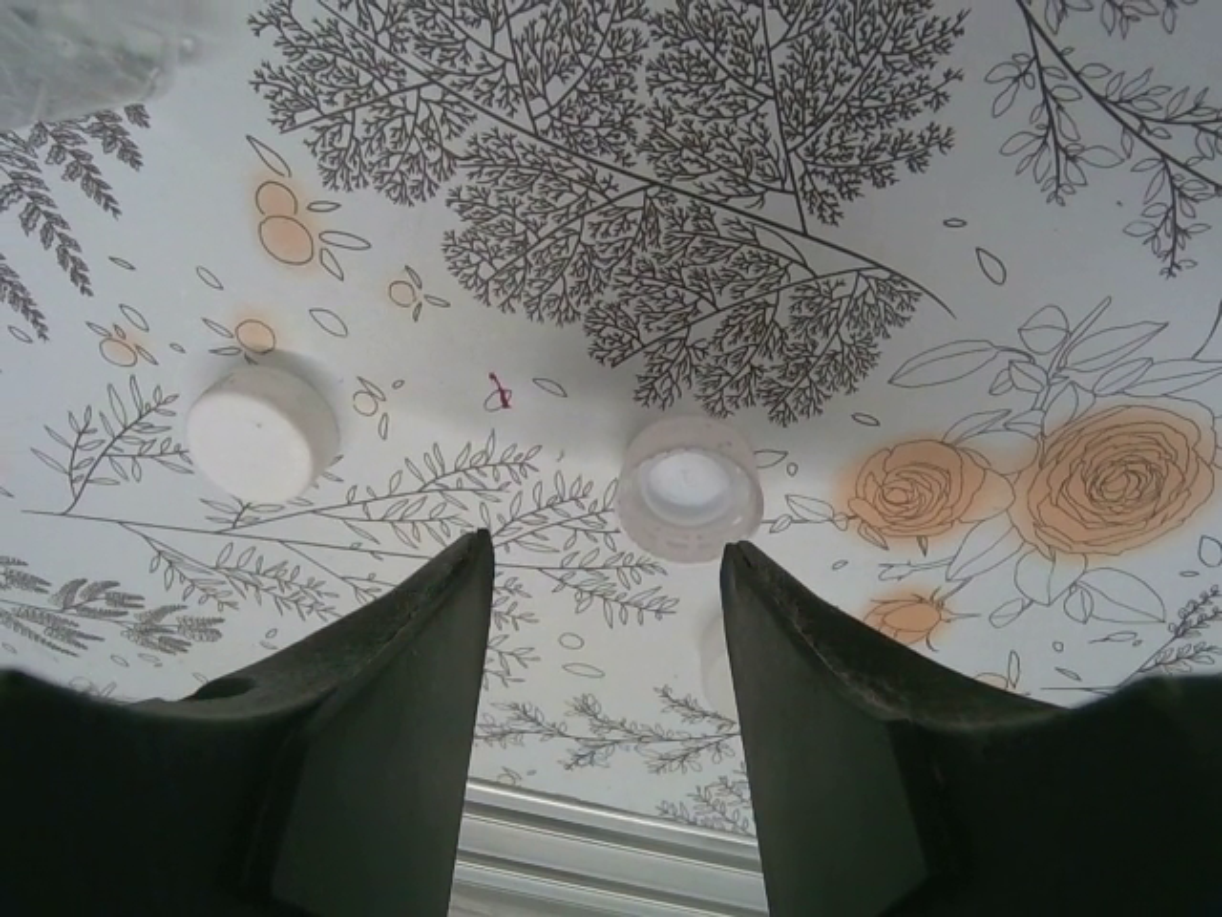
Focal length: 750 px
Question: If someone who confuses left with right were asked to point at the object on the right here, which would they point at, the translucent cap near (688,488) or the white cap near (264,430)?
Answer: The white cap.

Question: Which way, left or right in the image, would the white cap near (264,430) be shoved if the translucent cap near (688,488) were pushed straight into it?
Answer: Left.

